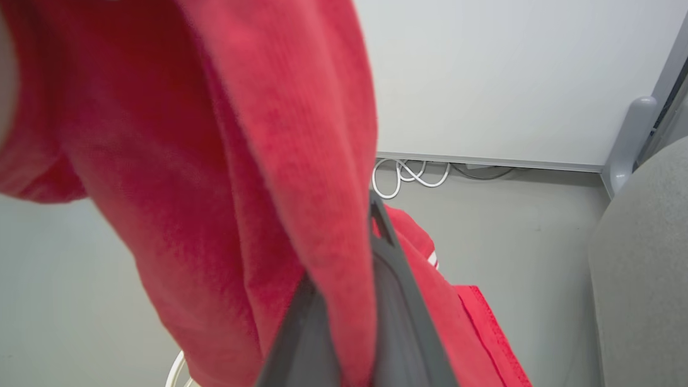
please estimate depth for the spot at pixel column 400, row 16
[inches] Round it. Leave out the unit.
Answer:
21
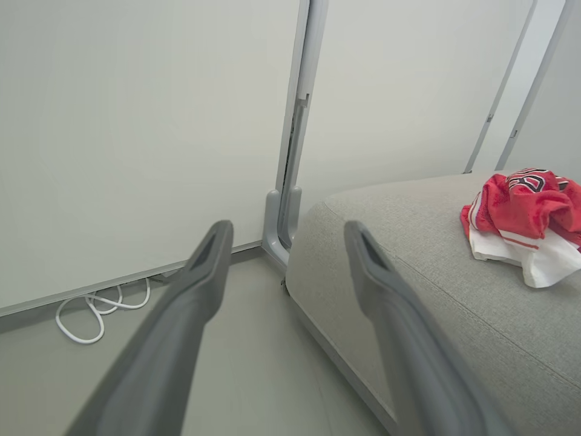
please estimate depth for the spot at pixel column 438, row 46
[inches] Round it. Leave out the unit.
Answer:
36
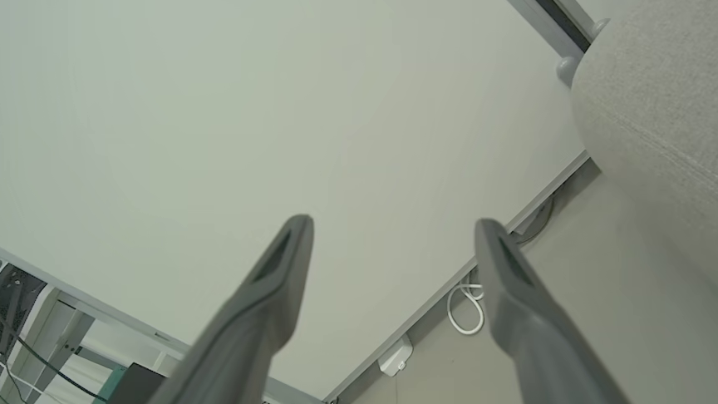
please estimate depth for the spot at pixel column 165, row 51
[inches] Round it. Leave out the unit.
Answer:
26
